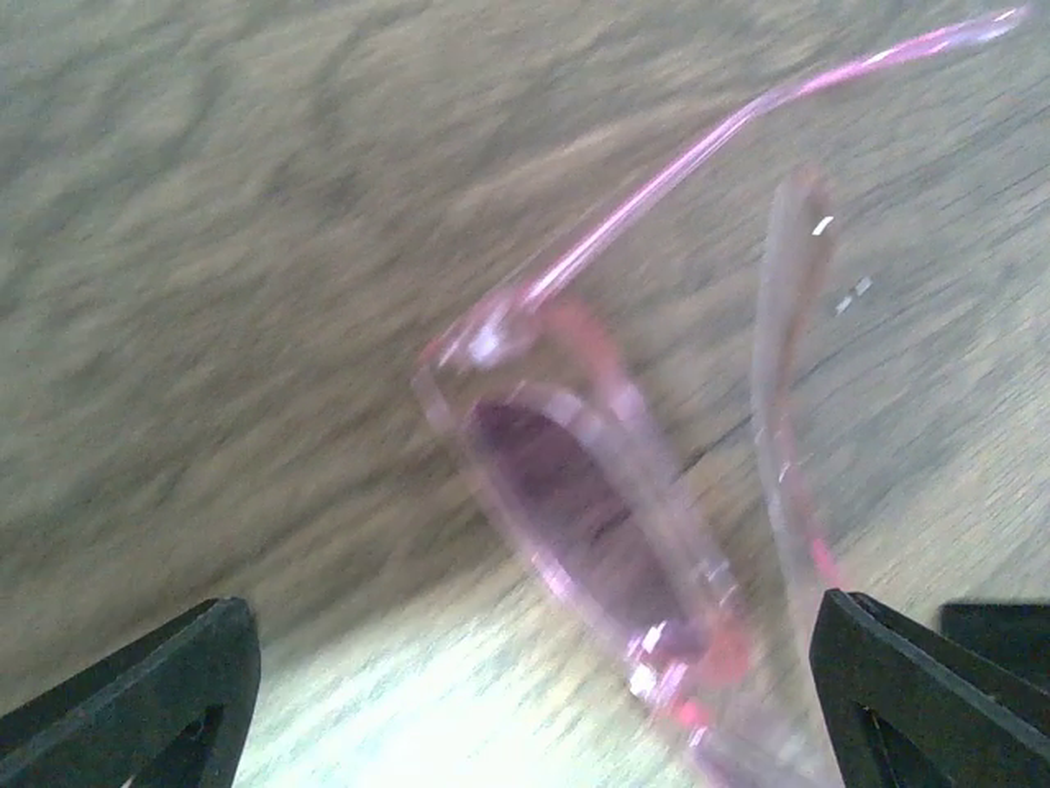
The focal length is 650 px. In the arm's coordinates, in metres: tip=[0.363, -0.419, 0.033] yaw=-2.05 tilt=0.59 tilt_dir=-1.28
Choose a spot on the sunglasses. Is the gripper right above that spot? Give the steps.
Sunglasses: pixel (575, 493)
Where the gripper would land: (482, 590)
Gap right in the picture ~ 0.019 m
Gap up in the picture ~ 0.016 m
Picture right, in the arm's axes = (cos(yaw), sin(yaw)) = (cos(-2.05), sin(-2.05)) = (-0.461, -0.887)
Picture up, in the arm's axes = (-sin(yaw), cos(yaw)) = (0.887, -0.461)
Move = gap right * picture right + gap up * picture up = 0.019 * (-0.461, -0.887) + 0.016 * (0.887, -0.461) = (0.005, -0.024) m
New position = tip + move = (0.363, -0.419) + (0.005, -0.024) = (0.368, -0.443) m
Length of the move = sqrt(0.005**2 + (-0.024)**2) = 0.025 m
Lined up (within 0.02 m)? 0.025 >= 0.02, so no
